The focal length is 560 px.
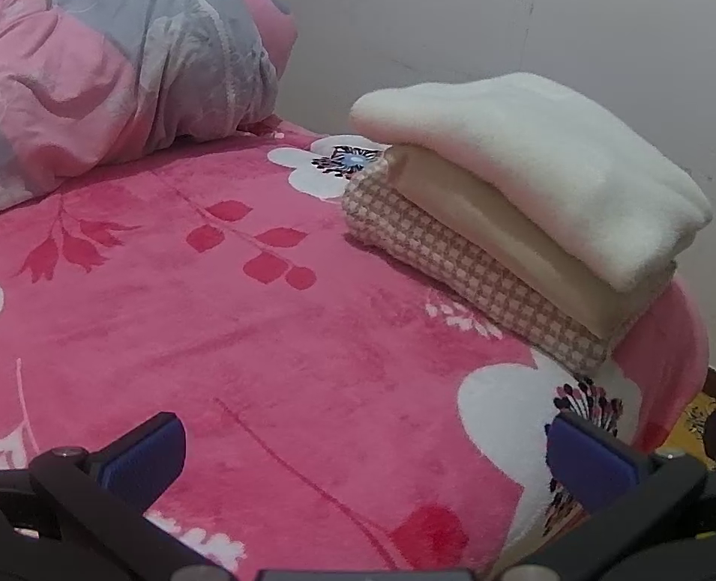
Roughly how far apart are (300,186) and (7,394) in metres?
0.45

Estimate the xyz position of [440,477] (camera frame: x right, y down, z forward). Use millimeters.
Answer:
(49, 113, 322)

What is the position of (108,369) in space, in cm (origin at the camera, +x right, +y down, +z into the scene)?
(-17.9, 5.7, 36.9)

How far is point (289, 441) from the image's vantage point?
0.34 metres

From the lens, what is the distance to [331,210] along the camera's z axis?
0.64 meters

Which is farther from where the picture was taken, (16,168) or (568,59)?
(568,59)

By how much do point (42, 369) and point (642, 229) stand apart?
44.7 cm

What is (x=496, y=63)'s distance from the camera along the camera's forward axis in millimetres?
1361

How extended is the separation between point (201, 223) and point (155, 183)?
0.13 meters

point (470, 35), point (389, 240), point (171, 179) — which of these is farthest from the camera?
point (470, 35)

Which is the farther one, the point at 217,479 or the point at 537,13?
the point at 537,13

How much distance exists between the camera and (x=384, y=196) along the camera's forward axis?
0.53m

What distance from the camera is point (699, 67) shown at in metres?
1.02

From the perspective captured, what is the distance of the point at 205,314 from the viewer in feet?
1.46

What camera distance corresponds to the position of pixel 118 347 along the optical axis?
1.293ft

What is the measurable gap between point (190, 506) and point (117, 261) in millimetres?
297

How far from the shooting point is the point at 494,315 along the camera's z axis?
0.47 metres

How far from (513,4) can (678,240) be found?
1.13 meters

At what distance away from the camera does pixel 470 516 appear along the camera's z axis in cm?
31.2

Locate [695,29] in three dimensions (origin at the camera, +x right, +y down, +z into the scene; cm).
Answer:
(75.8, -58.9, 99.1)

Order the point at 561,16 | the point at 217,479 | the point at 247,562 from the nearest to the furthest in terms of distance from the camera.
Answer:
the point at 247,562
the point at 217,479
the point at 561,16

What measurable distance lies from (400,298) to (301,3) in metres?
1.60
